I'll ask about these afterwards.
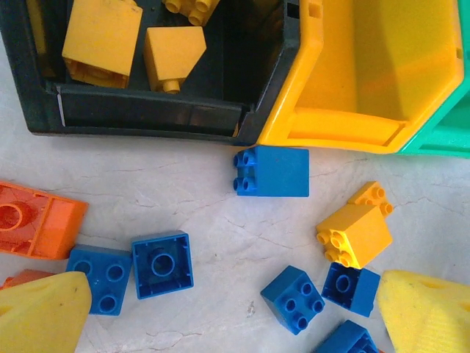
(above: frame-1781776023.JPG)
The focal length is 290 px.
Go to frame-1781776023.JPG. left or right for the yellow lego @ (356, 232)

right

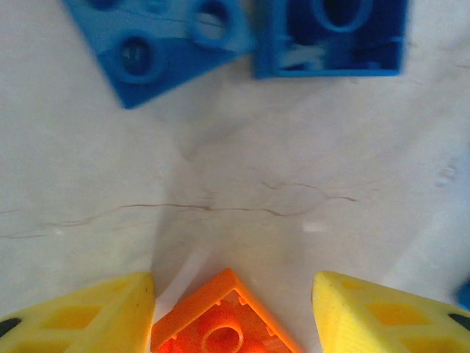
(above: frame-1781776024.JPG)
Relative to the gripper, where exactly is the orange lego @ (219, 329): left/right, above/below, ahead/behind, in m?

left 0.005 meters, then down 0.013 meters, then back 0.006 meters

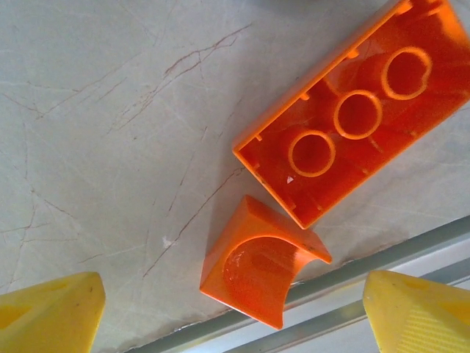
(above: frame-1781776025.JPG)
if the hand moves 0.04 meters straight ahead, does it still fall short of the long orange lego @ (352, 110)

nope

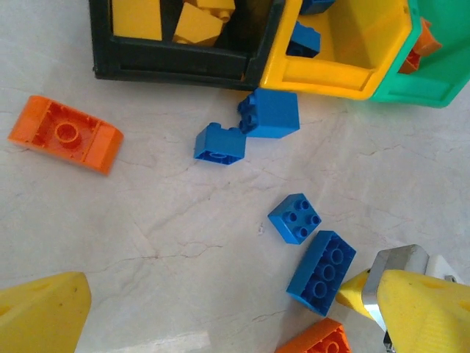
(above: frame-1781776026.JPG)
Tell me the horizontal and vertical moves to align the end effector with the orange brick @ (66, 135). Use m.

left 0.106 meters, then up 0.016 meters

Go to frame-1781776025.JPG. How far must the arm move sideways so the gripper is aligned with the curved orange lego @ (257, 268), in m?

right 0.009 meters

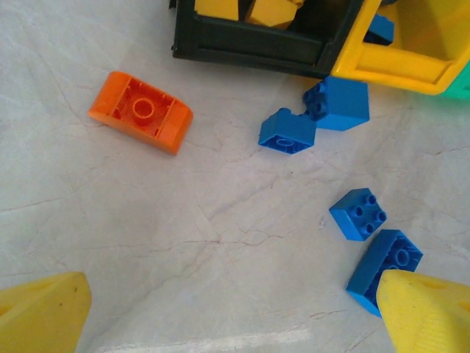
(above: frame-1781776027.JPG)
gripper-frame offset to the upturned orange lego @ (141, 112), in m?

left 0.059 meters, then up 0.028 meters, then forward 0.119 meters

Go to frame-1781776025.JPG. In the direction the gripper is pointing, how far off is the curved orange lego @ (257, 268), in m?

about 0.011 meters

